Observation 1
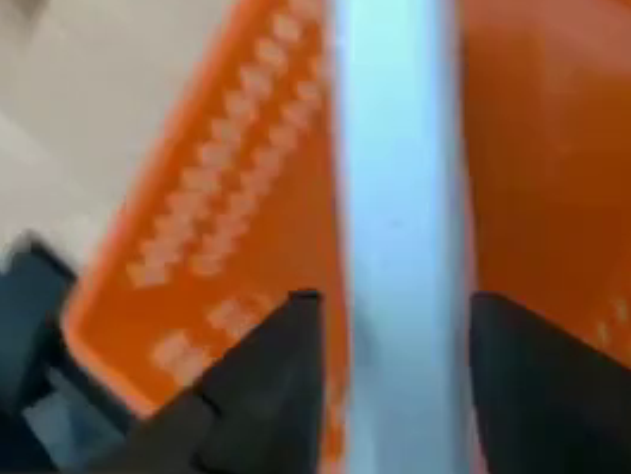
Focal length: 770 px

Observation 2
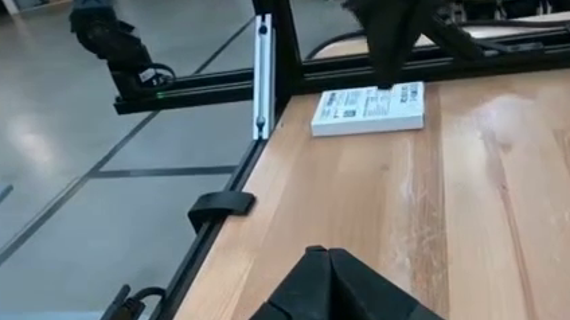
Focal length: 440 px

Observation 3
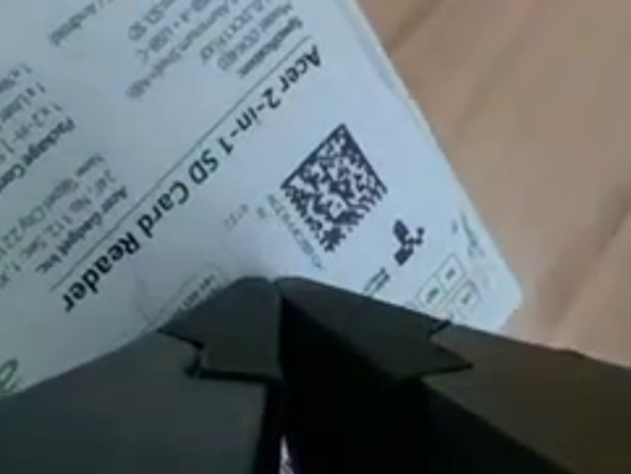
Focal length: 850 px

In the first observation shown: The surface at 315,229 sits 22cm from the camera.
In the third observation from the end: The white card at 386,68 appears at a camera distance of 11cm.
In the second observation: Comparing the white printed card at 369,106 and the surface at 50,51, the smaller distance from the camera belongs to the white printed card at 369,106.
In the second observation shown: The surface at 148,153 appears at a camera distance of 243cm.
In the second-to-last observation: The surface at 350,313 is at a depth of 8cm.
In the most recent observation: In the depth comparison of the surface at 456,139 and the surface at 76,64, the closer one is the surface at 76,64.
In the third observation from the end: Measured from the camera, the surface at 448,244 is 11cm away.
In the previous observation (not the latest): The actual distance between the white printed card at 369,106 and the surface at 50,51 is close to 538cm.
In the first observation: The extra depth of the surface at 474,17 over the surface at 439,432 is 9cm.
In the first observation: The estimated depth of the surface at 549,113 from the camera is 19cm.
